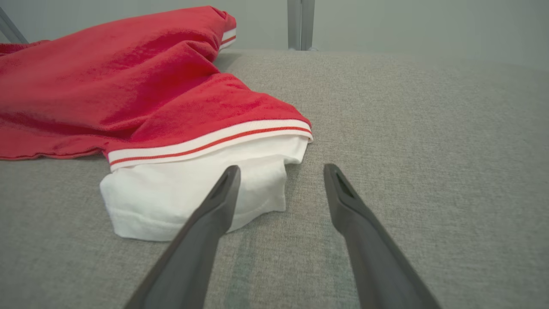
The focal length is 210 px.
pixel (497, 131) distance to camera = 18.0 centimeters.
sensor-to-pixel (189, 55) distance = 18.2 centimeters.
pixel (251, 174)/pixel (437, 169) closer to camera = Pixel (251, 174).
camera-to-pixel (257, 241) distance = 13.0 centimeters.
